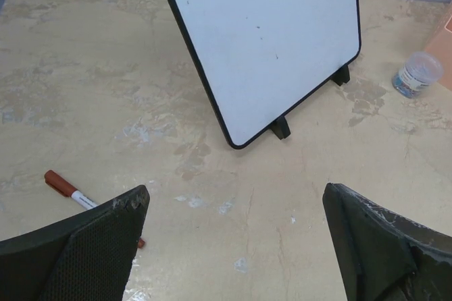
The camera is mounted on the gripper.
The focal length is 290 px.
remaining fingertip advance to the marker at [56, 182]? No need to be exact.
about 4 inches

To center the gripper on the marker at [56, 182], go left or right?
left

